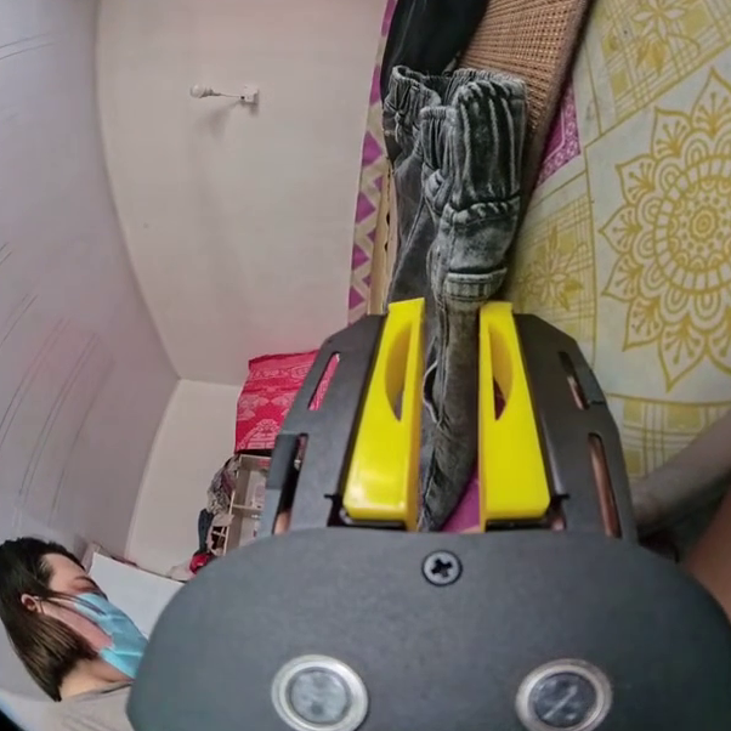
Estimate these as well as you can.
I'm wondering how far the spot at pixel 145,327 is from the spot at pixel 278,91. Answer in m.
2.79 m

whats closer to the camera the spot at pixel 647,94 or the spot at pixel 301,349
The spot at pixel 647,94

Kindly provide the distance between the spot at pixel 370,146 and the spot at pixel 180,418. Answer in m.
3.72 m

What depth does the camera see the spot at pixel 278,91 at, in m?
1.82 m

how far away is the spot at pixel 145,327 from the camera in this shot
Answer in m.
3.47 m

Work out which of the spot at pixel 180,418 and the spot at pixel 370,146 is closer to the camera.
The spot at pixel 370,146

